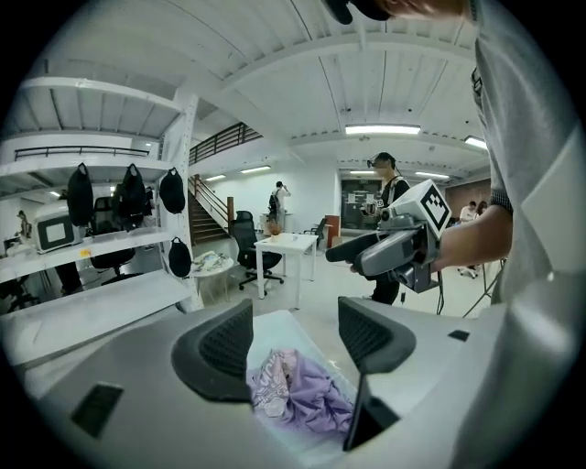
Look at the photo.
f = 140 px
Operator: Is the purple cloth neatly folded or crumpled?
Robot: The purple cloth is crumpled.
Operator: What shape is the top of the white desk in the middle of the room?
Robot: The desk's top is rectangular.
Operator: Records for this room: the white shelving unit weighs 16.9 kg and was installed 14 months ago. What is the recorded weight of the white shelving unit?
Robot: 16.9 kg
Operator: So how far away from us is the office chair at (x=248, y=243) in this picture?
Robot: approx. 6.5 ft
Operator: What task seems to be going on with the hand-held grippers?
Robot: Handling a piece of cloth, perhaps to fold it
